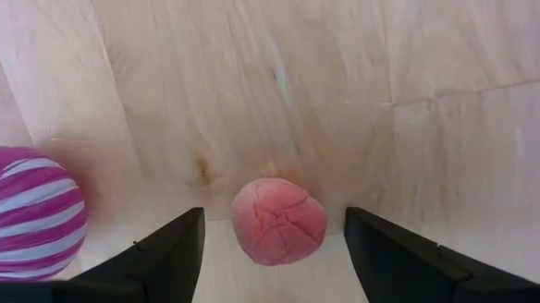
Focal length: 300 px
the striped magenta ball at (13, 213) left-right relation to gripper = Left.
